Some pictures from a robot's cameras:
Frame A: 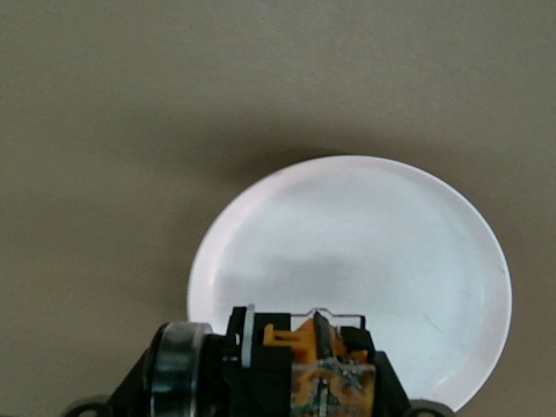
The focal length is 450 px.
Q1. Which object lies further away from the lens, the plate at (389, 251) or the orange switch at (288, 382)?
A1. The plate is further away.

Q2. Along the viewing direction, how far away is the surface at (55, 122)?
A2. It's roughly 26.2 cm from the lens.

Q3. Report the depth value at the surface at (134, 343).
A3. Somewhere near 29.4 cm.

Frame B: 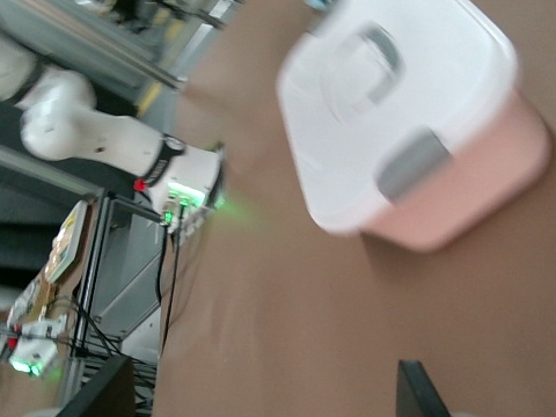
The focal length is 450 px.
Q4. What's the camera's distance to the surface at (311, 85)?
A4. Maybe 51.9 cm.

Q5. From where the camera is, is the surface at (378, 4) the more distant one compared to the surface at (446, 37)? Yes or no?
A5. Yes

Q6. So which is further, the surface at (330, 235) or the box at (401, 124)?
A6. That would be the surface at (330, 235).

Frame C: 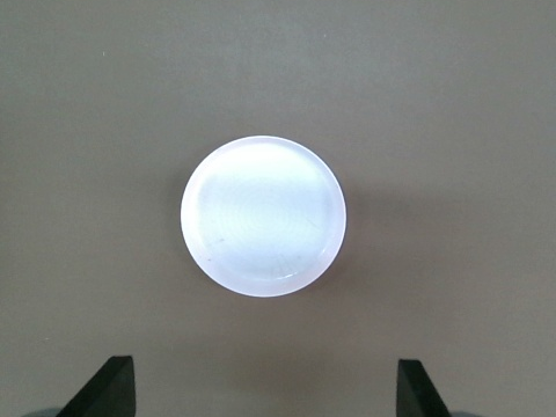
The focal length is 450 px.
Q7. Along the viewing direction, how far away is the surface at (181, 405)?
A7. It's about 57.3 cm away.

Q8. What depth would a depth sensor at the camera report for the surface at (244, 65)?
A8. 48.9 cm from the camera.

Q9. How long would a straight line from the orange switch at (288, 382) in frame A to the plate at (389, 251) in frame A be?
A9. About 15.3 cm, straight-line.

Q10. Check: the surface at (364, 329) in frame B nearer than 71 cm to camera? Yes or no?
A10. Yes

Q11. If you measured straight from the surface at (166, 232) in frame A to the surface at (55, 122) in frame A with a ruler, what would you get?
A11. About 8.8 cm.

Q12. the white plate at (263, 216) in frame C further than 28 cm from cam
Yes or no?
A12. Yes

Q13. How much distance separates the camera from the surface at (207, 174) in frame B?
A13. About 101.8 cm from the camera.

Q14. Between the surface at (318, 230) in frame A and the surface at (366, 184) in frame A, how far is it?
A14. About 3.9 cm apart.

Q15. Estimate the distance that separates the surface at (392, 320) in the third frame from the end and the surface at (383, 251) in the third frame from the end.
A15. My estimate is 4.5 cm.

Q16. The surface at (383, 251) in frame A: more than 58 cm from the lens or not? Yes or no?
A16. No

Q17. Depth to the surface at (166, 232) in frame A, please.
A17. It's 27.3 cm away.

